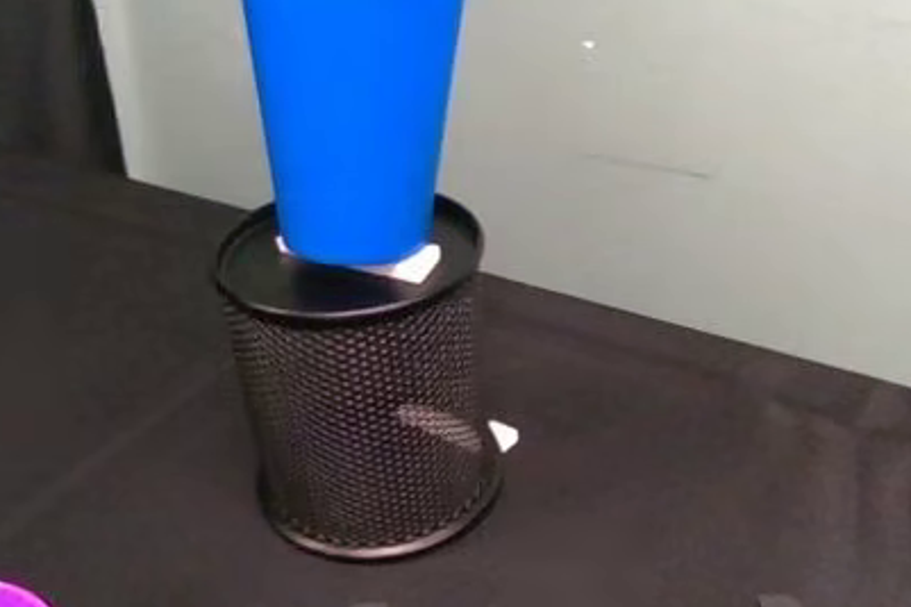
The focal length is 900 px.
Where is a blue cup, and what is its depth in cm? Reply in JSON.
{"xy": [353, 30], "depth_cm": 20.9}
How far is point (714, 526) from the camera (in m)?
0.312
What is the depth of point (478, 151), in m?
0.788
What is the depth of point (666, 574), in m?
0.293
